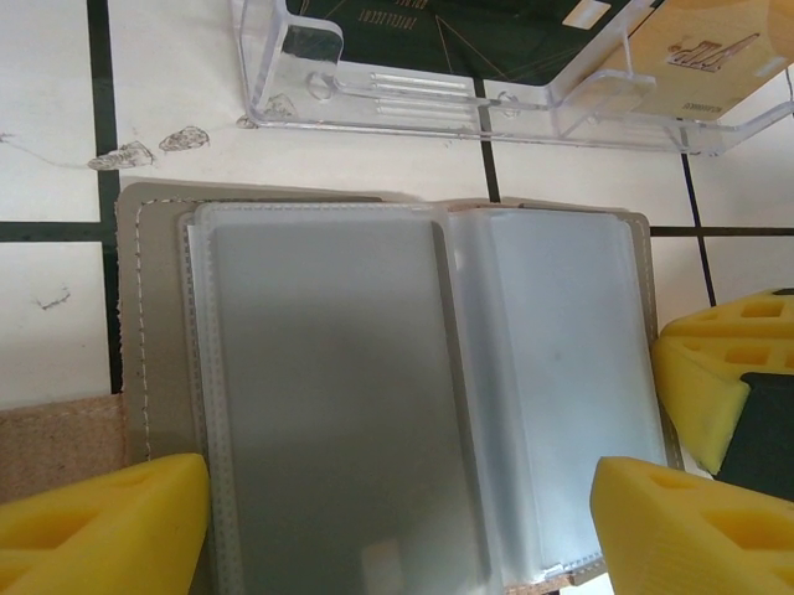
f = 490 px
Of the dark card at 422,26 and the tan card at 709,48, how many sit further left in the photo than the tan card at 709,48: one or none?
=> one
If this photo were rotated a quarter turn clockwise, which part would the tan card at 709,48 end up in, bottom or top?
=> bottom
